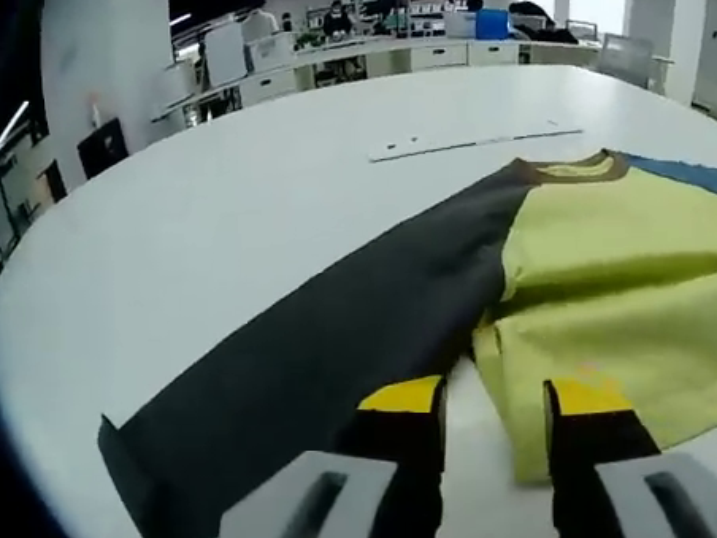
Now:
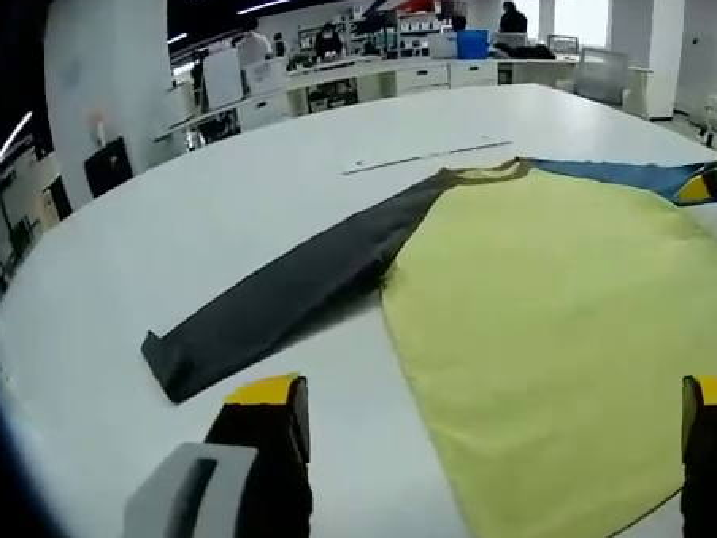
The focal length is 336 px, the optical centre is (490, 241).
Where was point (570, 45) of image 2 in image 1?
[586, 31]
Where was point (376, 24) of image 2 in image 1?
[387, 5]
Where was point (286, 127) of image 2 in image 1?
[294, 102]
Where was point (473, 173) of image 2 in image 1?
[559, 169]
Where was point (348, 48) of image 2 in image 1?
[357, 28]
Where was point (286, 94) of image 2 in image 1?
[292, 71]
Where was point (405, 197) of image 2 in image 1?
[481, 197]
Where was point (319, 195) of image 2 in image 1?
[340, 192]
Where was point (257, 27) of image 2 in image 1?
[264, 6]
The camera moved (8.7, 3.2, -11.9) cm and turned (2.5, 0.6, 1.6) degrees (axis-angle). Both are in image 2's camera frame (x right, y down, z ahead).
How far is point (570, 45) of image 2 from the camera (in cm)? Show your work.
Match in image 1: (586, 31)
Lens distortion: too large to triangulate
Depth by eye ≈ 388.3 cm
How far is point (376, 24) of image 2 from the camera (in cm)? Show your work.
Match in image 1: (387, 5)
Lens distortion: too large to triangulate
Depth by eye ≈ 449.2 cm
